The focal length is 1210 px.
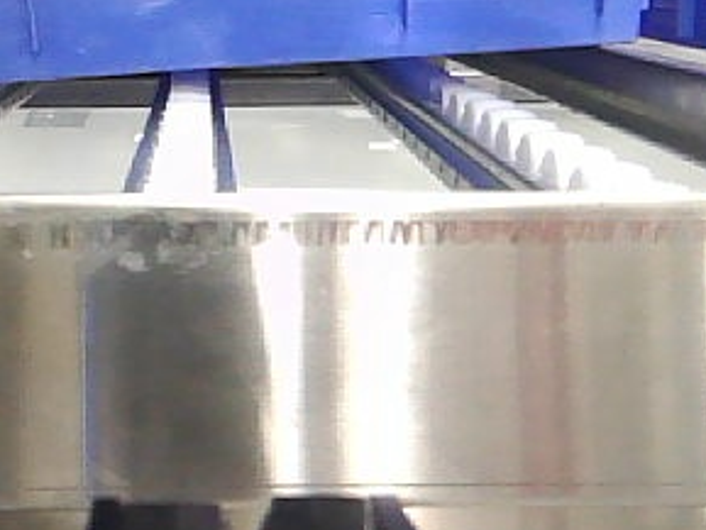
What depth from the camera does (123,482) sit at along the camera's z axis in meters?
0.247

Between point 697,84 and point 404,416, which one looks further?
point 697,84

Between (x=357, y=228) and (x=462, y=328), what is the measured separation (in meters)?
0.030

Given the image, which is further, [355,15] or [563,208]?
[355,15]

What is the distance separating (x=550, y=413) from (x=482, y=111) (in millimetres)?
314

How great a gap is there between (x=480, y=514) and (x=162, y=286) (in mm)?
82

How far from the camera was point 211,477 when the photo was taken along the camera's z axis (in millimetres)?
249

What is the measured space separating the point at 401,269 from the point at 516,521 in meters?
0.060

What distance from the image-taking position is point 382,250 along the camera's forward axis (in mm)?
245

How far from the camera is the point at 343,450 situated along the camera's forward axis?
25.1cm

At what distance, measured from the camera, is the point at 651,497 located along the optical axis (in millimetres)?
263

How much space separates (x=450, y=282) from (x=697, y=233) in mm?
48

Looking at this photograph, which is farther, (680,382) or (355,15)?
(355,15)

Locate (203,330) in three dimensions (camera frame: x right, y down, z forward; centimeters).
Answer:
(-3.0, 1.3, 24.3)

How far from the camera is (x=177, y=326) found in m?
0.242

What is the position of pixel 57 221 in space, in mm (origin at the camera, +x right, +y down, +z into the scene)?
(-57, -9, 232)

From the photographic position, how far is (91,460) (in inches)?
9.64

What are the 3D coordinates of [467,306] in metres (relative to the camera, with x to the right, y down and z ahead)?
(0.023, 0.008, 0.249)

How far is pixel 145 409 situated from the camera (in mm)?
245

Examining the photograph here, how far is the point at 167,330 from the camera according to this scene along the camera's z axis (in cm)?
24.2

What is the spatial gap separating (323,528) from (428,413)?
0.486 feet
